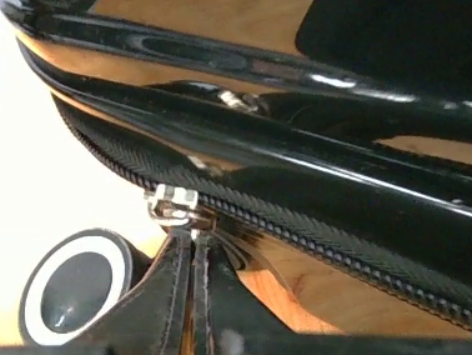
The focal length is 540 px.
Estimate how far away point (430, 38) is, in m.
0.062
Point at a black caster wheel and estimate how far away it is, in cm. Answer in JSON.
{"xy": [95, 266], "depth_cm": 20.3}
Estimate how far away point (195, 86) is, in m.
0.093
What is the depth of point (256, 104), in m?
0.088
